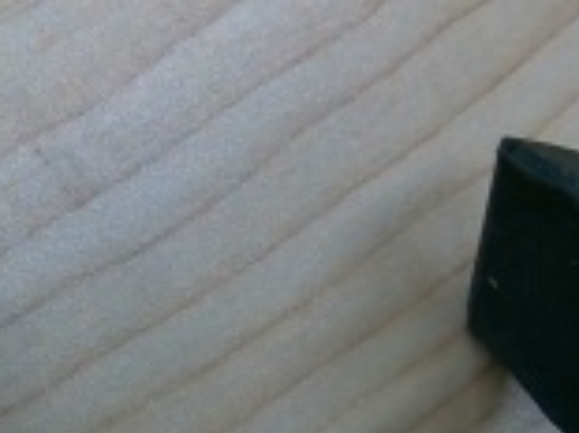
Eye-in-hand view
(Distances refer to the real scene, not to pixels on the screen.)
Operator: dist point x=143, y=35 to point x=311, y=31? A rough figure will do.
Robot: ~1 in
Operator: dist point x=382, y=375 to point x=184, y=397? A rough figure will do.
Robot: ~1 in
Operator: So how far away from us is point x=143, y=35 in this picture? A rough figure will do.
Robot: ~5 in
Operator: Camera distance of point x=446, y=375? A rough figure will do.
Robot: ~4 in
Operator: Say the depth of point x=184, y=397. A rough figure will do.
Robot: ~4 in
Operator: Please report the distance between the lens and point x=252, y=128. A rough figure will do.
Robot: ~5 in
